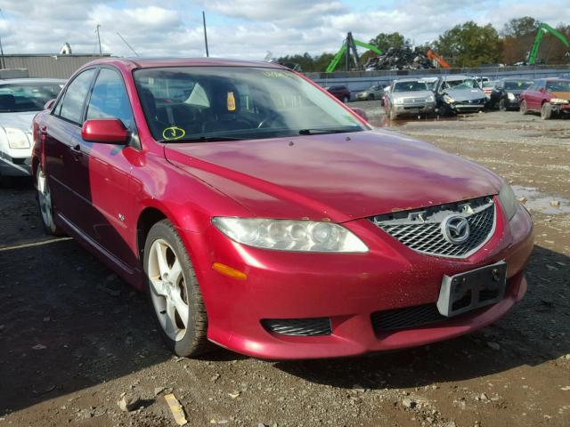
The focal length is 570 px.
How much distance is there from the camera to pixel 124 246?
3605 mm

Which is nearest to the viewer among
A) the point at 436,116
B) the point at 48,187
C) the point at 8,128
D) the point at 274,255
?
the point at 274,255

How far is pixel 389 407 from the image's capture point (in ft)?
8.47

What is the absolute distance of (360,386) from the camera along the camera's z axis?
2.77m

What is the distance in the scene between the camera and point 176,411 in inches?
102

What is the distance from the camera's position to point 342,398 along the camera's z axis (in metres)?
2.66

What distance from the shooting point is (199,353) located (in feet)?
9.70

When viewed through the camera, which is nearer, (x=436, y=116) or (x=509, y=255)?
(x=509, y=255)

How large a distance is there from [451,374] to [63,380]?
197 cm

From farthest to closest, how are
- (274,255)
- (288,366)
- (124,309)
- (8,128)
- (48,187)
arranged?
(8,128)
(48,187)
(124,309)
(288,366)
(274,255)

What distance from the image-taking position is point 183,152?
3164mm

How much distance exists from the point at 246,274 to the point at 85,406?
101 cm

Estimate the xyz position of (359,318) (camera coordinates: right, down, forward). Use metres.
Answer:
(0.33, 0.47, 2.50)

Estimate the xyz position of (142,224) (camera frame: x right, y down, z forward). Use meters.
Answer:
(-0.83, 0.06, 3.30)

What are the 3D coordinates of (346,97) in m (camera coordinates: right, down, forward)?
(4.81, -9.15, 44.72)

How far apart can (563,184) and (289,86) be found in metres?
4.96

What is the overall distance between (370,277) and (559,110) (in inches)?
753

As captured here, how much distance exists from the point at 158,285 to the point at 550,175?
271 inches

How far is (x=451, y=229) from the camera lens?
265cm

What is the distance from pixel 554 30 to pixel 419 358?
3293 inches

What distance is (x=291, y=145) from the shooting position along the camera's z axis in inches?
133

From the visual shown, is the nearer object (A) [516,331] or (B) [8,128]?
(A) [516,331]

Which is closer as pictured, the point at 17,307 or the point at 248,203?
the point at 248,203
